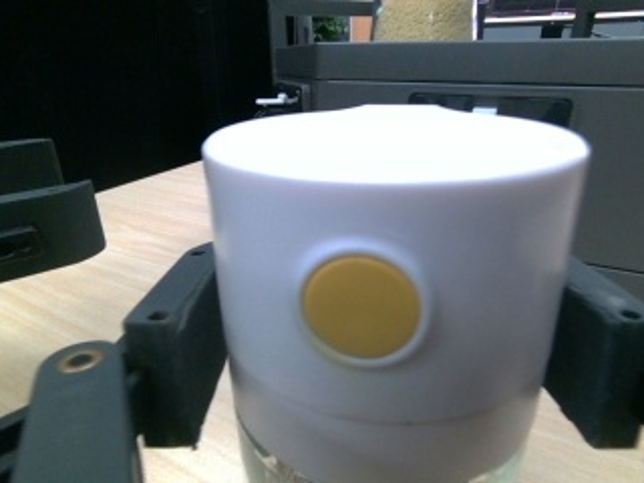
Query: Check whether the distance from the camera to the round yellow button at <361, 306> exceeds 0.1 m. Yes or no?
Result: No.
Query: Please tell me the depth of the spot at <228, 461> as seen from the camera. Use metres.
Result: 0.169 m from the camera.
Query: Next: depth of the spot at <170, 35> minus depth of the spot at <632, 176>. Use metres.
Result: 1.326 m farther.
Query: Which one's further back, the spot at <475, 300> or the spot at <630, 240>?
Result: The spot at <630, 240> is further.
